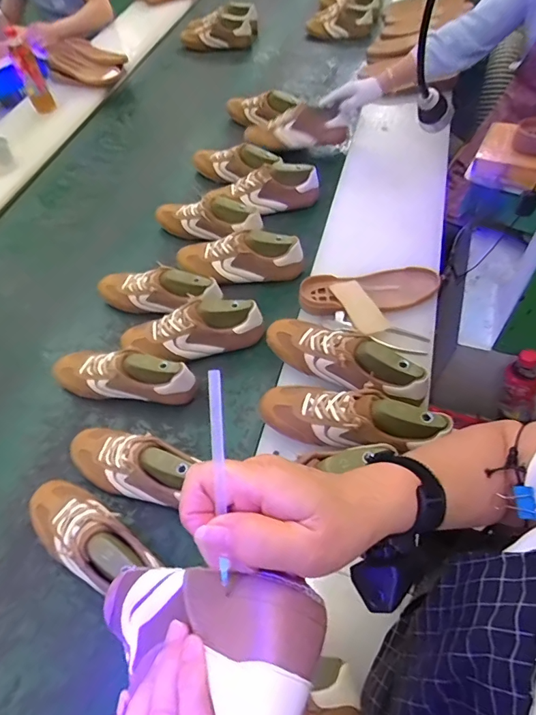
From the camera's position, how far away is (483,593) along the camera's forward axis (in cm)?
27.9

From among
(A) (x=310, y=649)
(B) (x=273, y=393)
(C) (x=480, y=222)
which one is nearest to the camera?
(A) (x=310, y=649)

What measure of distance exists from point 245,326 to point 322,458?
33.7 cm

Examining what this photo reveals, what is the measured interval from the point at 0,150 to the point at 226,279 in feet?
2.707

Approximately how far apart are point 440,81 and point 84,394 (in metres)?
1.250

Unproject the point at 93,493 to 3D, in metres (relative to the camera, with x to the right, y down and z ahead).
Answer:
(-0.282, 0.220, 0.713)

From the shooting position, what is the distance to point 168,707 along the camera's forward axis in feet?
0.713

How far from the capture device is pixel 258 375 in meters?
0.827

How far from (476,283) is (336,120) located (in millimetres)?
608

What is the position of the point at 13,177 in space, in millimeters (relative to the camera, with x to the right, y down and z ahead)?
(-731, -518, 1268)

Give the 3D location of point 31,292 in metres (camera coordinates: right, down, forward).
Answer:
(-0.569, -0.157, 1.064)

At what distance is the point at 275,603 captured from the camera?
0.228m

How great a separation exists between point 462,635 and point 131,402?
26.63 inches

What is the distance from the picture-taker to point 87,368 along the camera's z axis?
2.652ft

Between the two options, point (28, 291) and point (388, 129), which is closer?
point (28, 291)

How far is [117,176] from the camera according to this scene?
50.53 inches

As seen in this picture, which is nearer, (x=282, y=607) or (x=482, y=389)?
(x=282, y=607)

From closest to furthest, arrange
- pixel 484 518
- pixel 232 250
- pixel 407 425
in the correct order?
1. pixel 484 518
2. pixel 407 425
3. pixel 232 250

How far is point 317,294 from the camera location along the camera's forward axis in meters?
0.850

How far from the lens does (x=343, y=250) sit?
1.635 m

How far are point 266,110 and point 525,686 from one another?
1405 mm

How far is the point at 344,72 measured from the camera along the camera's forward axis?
1568 millimetres

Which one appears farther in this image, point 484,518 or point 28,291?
point 28,291
